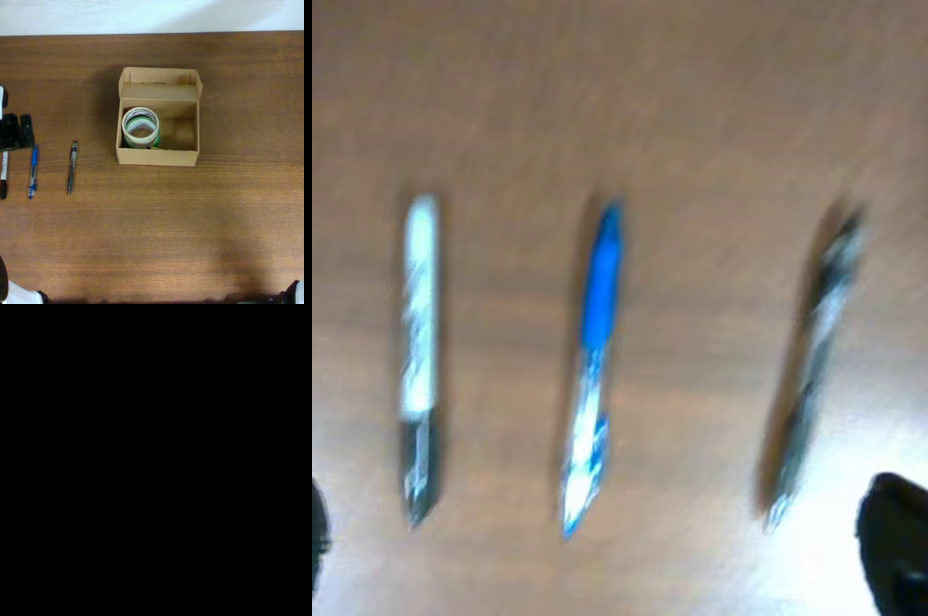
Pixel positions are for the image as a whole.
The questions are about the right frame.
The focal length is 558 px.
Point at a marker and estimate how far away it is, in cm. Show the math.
Position in the image: (420, 344)
Edges: (419, 197), (419, 524)
Apparent span = 524 − 197 = 327 px
Physical span ≈ 14.1 cm
Distance = focal length × physical span ÷ apparent span = 558 × 14.1 ÷ 327 = 24.1 cm
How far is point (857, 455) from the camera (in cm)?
25.4
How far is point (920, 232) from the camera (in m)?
0.237
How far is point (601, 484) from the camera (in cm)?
24.8
